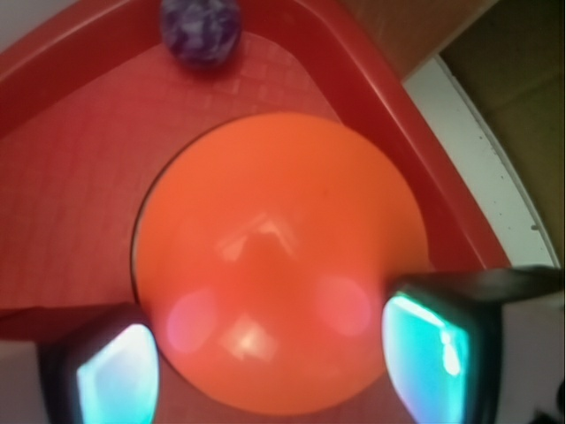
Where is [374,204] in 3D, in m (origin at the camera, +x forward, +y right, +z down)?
(0.069, 0.025, -0.003)

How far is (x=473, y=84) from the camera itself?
0.12 metres

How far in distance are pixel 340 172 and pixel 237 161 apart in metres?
0.02

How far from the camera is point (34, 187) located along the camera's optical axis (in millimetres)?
95

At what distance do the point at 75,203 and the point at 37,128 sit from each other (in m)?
0.03

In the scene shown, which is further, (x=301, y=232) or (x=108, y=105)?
(x=108, y=105)

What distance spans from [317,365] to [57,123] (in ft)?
0.37

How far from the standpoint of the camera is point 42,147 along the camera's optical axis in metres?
0.10

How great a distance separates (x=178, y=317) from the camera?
0.06 m

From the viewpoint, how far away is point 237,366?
63 mm

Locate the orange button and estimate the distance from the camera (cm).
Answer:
[274,256], 6.4 cm

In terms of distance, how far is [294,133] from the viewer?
0.07m

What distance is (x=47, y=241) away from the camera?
94 millimetres

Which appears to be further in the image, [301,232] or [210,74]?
[210,74]

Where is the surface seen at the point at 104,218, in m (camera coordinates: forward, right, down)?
(0.097, -0.055, 0.001)

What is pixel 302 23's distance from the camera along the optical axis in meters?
0.10

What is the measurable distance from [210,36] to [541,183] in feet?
0.47

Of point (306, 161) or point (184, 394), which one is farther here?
point (184, 394)
